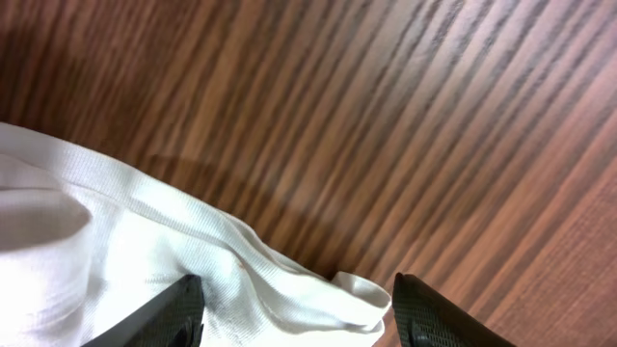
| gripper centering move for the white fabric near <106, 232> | left by 0.054 meters / up by 0.021 meters |
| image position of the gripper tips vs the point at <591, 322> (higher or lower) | higher |
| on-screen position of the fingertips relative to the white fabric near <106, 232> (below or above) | below |
